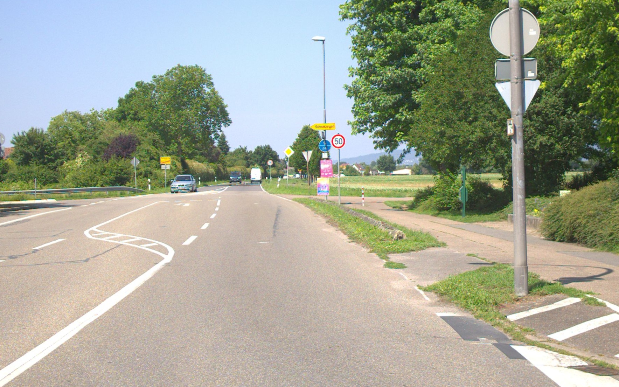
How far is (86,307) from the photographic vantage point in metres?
13.3

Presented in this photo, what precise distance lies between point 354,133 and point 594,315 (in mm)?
35912

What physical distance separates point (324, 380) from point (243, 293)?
6.04m

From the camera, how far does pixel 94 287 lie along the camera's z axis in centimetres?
1565

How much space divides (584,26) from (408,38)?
12917 mm

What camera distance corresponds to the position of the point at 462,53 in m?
46.8

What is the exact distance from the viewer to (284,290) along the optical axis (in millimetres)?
15394

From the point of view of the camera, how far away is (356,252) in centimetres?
2169

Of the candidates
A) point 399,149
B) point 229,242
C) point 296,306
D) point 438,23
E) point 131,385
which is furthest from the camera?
point 399,149

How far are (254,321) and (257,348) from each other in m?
1.93

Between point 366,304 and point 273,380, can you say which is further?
point 366,304

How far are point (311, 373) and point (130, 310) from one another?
173 inches

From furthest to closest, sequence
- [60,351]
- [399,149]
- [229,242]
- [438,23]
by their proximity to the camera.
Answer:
[399,149], [438,23], [229,242], [60,351]

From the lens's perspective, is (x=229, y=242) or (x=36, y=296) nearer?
(x=36, y=296)

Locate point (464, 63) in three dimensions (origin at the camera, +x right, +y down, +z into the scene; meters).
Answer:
(5.30, -4.43, 41.10)

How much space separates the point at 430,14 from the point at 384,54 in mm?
3121

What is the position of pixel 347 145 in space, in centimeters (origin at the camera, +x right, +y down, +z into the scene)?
(153, -193, 4834)

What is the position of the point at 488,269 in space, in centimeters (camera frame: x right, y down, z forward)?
(267, 113, 1797)

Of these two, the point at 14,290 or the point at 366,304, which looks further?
the point at 14,290

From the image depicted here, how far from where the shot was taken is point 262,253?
21444 mm

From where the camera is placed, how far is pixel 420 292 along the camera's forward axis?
50.4 ft

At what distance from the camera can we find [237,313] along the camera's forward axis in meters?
13.0

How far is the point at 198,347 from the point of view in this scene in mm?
10366
